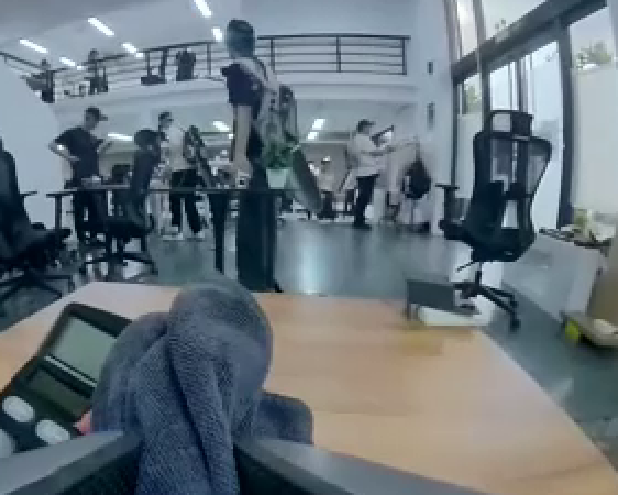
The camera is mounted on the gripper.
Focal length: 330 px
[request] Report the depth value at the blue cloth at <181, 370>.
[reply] 8.9 cm.
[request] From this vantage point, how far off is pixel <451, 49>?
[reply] 502.5 cm.
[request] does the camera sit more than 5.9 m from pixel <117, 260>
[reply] No.
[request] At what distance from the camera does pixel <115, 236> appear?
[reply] 231.9 cm.
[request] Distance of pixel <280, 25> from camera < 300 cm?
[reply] No.
